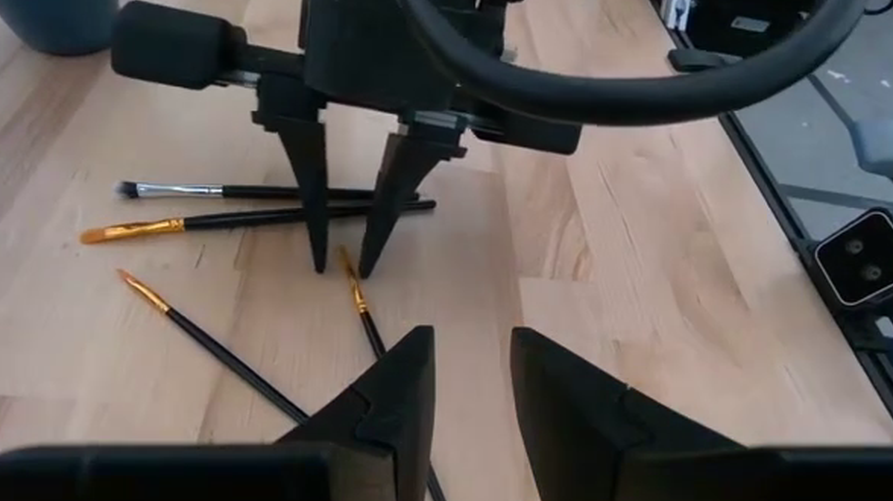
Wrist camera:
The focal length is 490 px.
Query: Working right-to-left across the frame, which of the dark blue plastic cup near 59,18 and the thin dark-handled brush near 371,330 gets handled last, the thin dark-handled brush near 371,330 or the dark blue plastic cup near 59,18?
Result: the dark blue plastic cup
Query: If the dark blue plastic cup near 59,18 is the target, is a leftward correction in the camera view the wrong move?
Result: no
